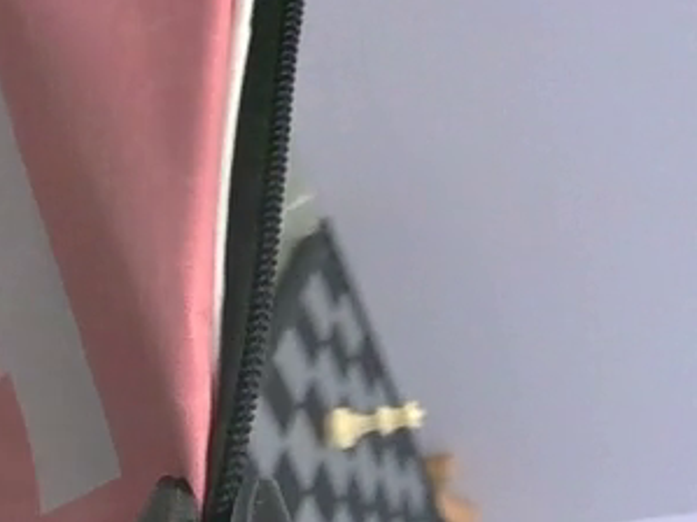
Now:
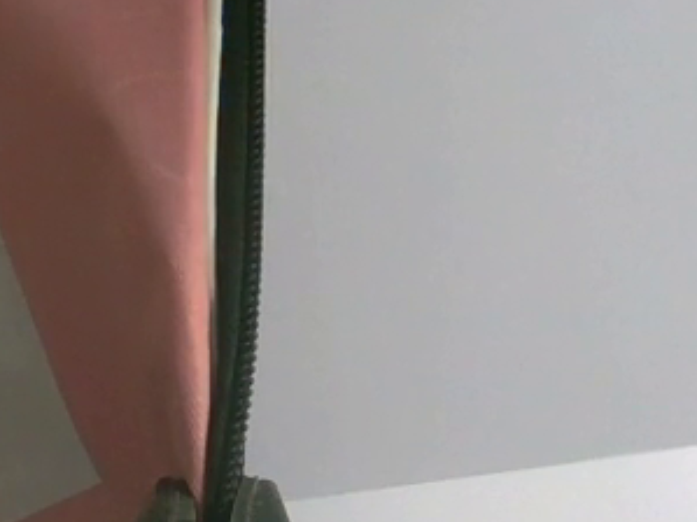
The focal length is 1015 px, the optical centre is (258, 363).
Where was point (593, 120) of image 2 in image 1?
out of view
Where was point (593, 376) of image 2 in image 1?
out of view
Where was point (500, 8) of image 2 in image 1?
out of view
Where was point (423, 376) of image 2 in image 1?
out of view
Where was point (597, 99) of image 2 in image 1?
out of view
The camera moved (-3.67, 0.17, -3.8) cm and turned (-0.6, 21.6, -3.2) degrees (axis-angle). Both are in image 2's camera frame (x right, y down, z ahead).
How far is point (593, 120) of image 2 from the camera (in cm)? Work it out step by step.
Same point in image 1: out of view, so can't triangulate
Depth ≈ 72.1 cm
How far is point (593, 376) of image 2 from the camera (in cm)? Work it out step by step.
Same point in image 1: out of view, so can't triangulate
Depth ≈ 86.0 cm
